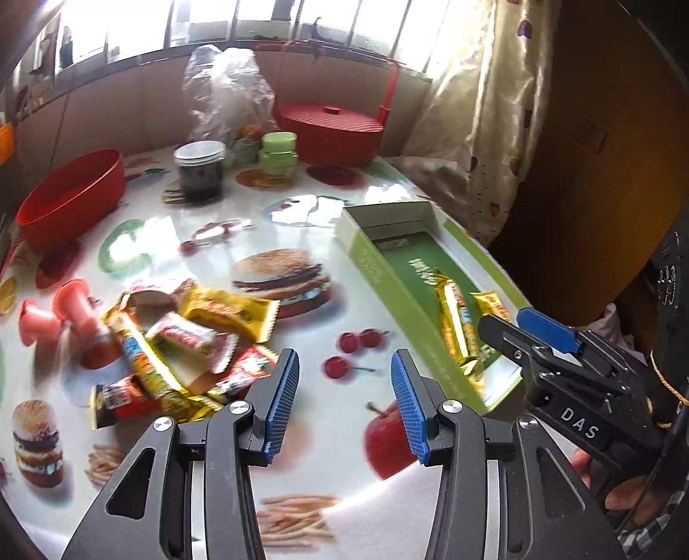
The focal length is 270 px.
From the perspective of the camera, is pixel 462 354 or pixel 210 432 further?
pixel 462 354

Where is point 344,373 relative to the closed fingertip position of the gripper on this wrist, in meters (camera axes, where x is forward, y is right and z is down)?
(0.069, 0.002, 0.031)

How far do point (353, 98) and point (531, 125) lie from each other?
489mm

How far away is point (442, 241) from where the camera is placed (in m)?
0.342

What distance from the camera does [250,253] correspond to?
0.258 meters

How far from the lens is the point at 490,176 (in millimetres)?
597

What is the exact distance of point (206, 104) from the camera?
310mm

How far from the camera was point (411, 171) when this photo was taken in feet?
2.141

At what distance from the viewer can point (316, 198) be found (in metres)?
0.350

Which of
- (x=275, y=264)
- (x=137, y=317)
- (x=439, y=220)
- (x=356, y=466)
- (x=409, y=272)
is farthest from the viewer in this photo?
(x=439, y=220)

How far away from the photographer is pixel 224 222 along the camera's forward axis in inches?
11.02

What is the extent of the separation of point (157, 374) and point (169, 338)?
0.111 ft

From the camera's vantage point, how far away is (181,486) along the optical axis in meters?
0.050

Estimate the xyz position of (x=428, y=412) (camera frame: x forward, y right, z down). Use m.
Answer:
(0.075, 0.028, 0.039)

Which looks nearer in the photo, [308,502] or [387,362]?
[308,502]

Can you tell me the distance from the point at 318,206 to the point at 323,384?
0.233 metres

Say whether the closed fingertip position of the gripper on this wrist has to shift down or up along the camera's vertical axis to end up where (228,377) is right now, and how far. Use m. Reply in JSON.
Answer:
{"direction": "down", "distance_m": 0.024}

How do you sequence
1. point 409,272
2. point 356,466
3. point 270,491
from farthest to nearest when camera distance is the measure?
point 409,272
point 356,466
point 270,491

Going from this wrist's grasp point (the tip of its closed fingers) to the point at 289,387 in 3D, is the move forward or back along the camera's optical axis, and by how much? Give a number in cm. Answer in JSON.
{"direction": "back", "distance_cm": 3.1}

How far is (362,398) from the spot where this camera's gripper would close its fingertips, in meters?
0.078

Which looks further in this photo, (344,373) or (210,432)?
(344,373)

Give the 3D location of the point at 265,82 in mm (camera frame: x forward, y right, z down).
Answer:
(334, -131, -350)

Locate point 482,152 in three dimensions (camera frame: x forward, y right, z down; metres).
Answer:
(0.567, 0.373, -0.365)

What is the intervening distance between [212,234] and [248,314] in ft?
0.416

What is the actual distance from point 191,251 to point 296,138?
0.279 m

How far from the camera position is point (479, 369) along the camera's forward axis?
0.661ft

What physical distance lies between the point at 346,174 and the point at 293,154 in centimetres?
10.6
